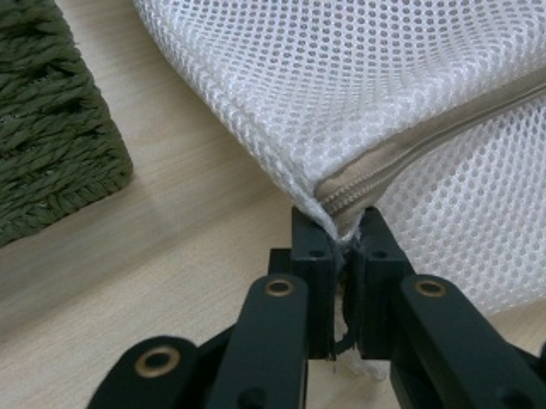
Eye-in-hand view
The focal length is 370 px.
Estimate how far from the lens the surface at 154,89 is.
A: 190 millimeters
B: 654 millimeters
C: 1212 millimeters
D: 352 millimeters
A
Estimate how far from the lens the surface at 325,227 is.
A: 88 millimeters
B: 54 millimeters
A
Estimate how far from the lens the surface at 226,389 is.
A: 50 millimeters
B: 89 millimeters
A
